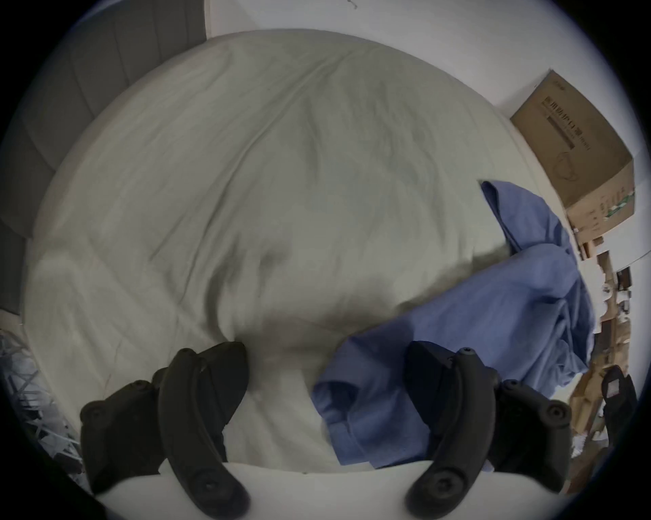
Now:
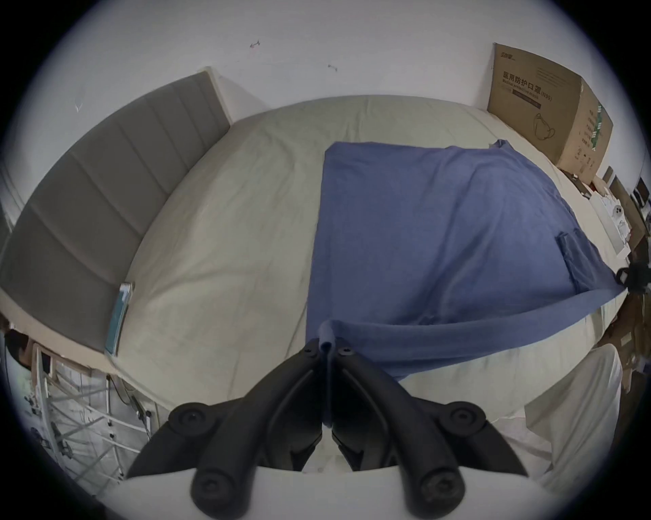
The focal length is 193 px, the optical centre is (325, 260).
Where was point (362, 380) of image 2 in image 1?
on the gripper
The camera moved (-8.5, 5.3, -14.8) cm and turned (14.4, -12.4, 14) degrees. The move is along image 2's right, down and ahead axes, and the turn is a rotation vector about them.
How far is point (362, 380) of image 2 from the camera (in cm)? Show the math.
Match in image 1: it moves with the camera, so can't triangulate
Depth by eye: about 6.7 cm
